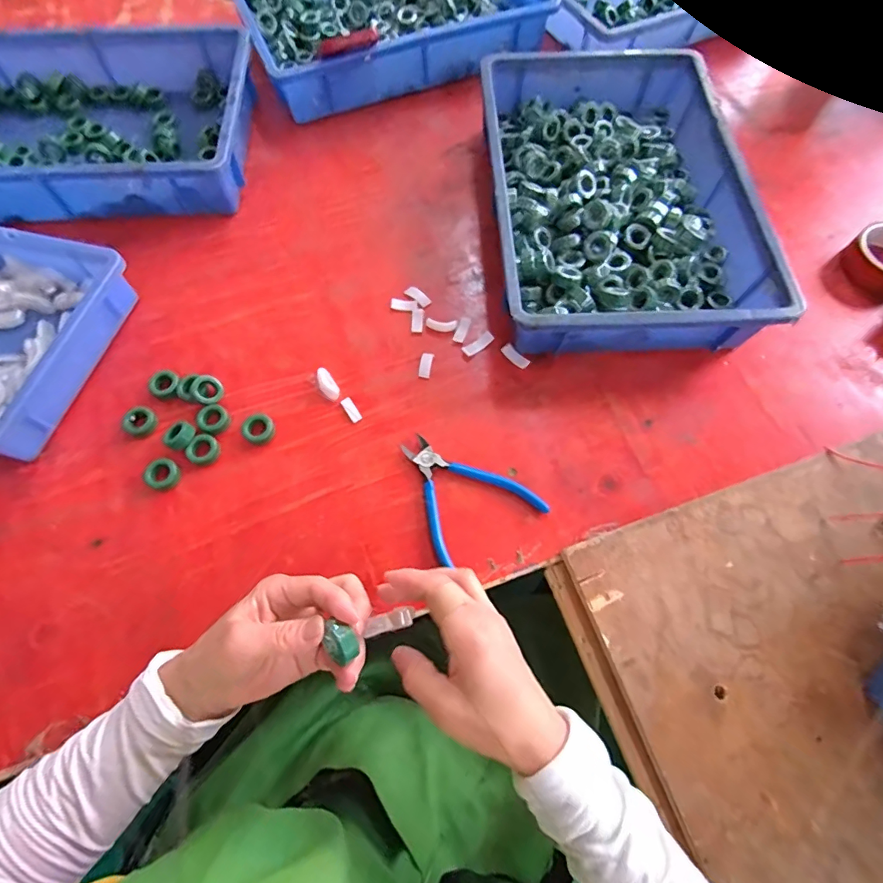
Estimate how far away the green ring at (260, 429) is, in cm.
47.9
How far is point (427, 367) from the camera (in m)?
0.51
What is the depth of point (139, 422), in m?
0.47
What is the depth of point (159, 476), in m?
0.45
